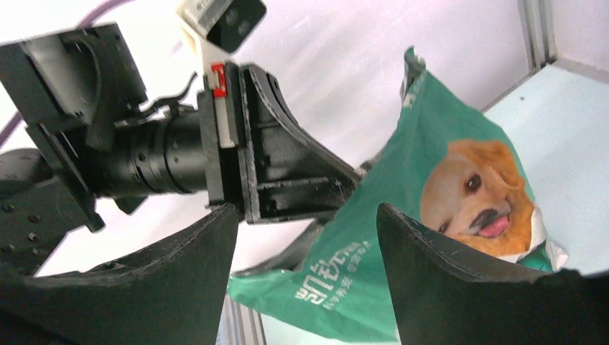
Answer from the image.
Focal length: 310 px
Question: Could you estimate how far the point at x=566, y=24 is from the camera? (Unit: cm) Reply in plain English.
Answer: The range from the camera to the point at x=566, y=24 is 48.7 cm.

Question: More than 10 cm between the camera and the point at x=145, y=144?
Answer: Yes

Question: So which is further, the point at x=125, y=327 or the point at x=382, y=97? Reply in plain English.
Answer: From the camera's viewpoint, the farther of the point at x=125, y=327 and the point at x=382, y=97 is the point at x=382, y=97.

Question: is the point at x=177, y=174 closer than 40 cm to the camera
Answer: Yes

Question: What's the distance to the point at x=325, y=105 from the camera position? (Unit: cm) Reply in plain English.
Answer: The estimated depth of the point at x=325, y=105 from the camera is 51.3 cm.

Question: The point at x=257, y=183: more than 40 cm from the lens or not?
Answer: No

